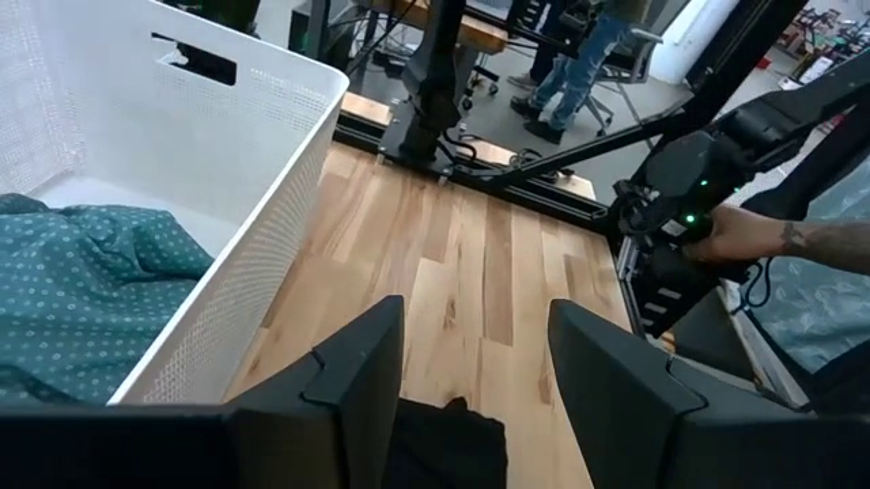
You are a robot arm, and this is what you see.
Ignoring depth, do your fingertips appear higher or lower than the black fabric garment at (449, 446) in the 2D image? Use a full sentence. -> The fingertips are higher in the 2D image.
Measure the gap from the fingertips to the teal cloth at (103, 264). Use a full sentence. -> Measured at the fingertips, my distance to the teal cloth is 31.0cm.
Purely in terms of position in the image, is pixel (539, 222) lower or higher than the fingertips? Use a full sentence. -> Pixel (539, 222) is higher in the image.
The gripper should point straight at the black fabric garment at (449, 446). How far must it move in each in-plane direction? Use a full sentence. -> The gripper is lined up with the black fabric garment at (449, 446) once it moves 0.2cm to the left and 23.0cm down.
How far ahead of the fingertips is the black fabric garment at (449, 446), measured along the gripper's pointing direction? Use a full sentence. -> The fingertips would draw even with the black fabric garment at (449, 446) after a forward move of 19.7cm.
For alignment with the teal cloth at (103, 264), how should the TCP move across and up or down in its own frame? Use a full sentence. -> To line the gripper up with the teal cloth at (103, 264) in its own frame, it should move 24.3cm to the left and 5.8cm down.
